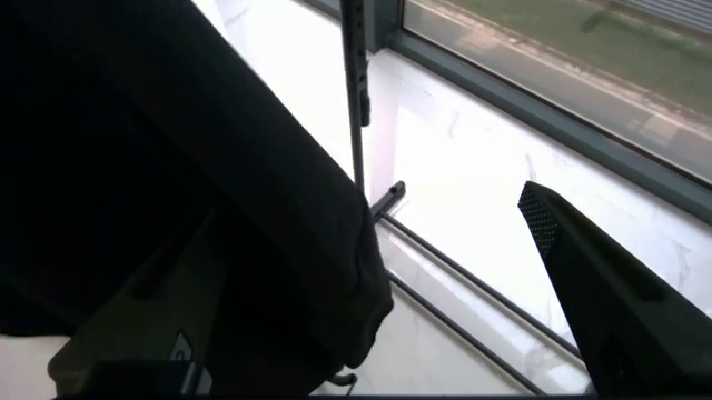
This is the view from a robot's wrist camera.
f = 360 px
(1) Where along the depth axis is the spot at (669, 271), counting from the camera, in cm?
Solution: 99.5
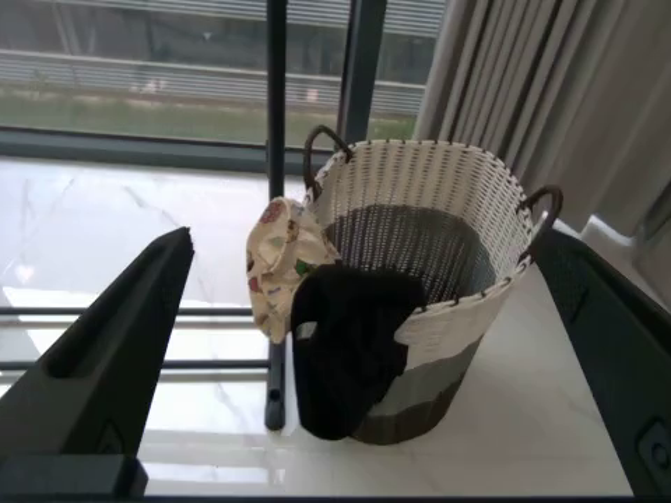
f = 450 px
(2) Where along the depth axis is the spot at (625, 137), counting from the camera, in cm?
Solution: 129.1
